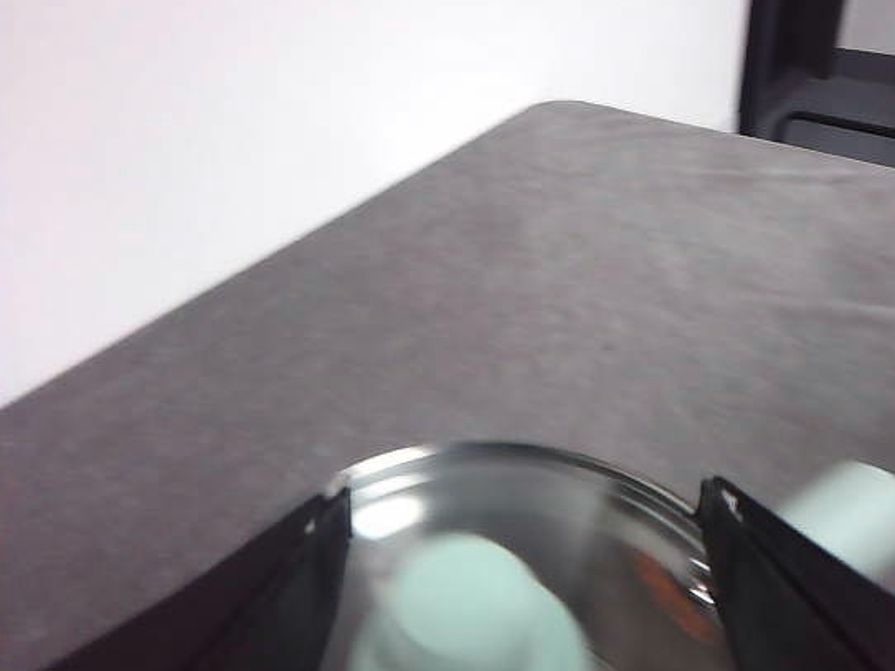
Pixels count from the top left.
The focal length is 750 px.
* **fingertip move to the knob:** 13 mm left / 34 mm down / 9 mm forward
